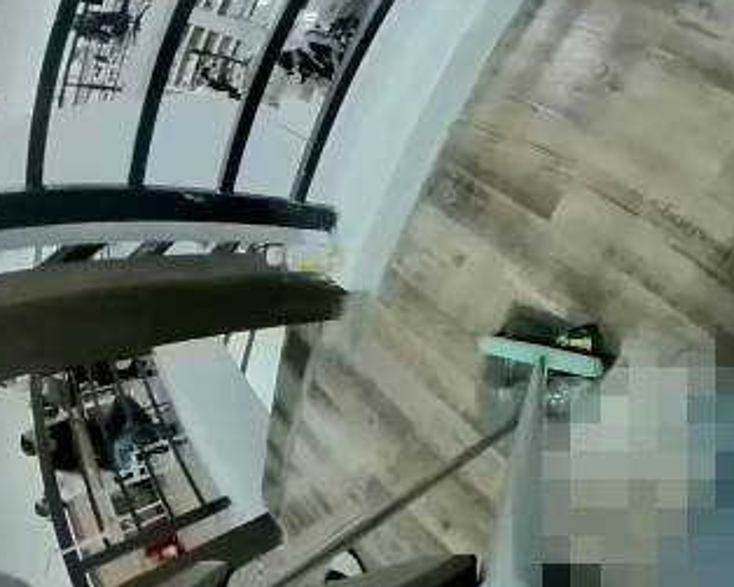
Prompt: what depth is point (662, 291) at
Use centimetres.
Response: 50.8 centimeters

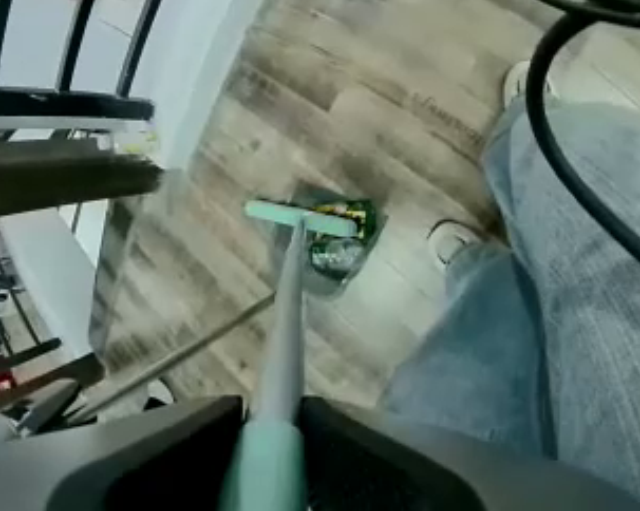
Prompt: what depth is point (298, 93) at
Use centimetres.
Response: 78.6 centimeters

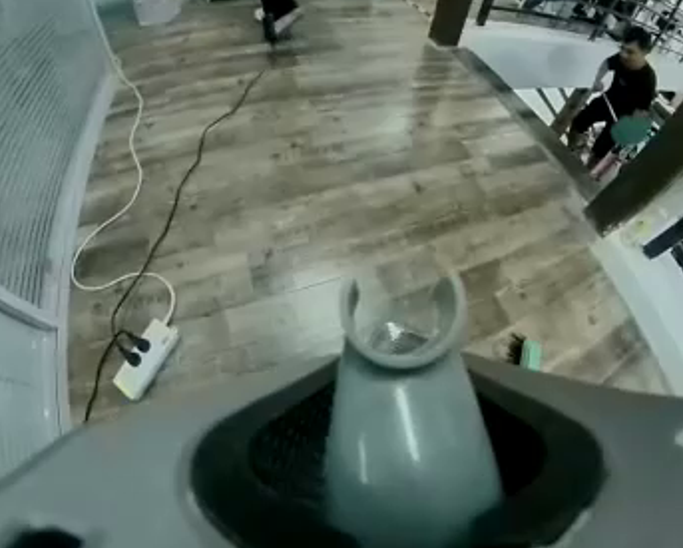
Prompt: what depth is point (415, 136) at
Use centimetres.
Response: 112.3 centimeters

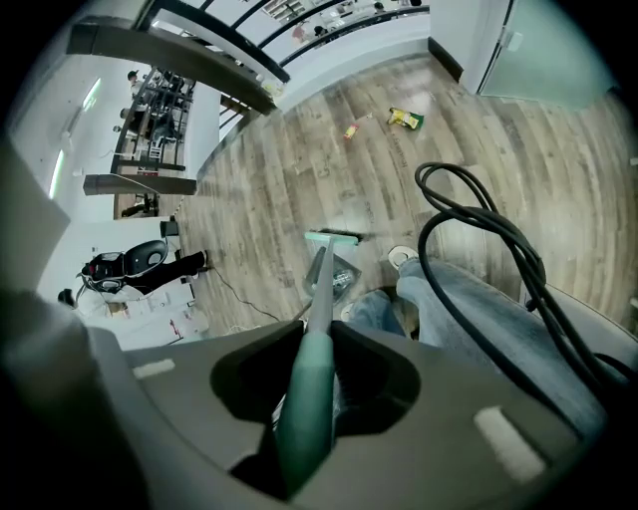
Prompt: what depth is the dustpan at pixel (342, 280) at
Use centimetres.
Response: 81.4 centimeters

